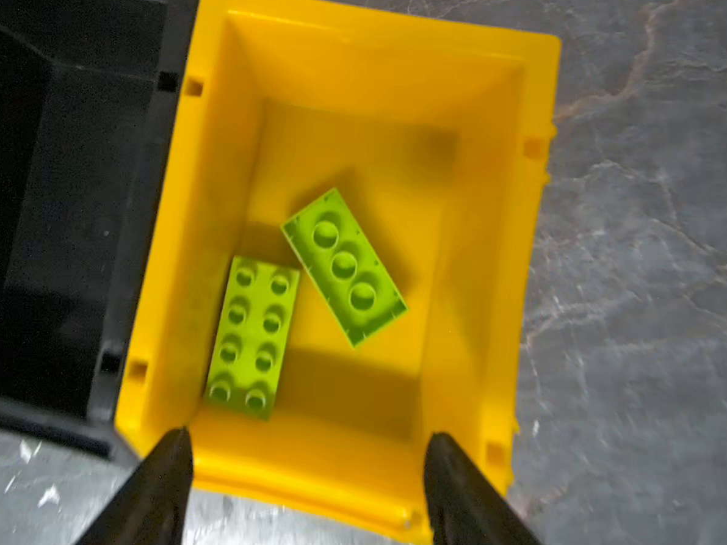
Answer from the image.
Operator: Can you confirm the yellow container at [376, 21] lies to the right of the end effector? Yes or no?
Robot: yes
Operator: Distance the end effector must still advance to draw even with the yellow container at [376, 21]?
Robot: 0.085 meters
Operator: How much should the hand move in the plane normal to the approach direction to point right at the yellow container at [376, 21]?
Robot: right 0.023 meters, up 0.080 meters
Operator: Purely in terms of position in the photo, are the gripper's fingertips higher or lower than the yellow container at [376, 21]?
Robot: lower
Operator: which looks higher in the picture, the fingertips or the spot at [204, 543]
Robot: the fingertips
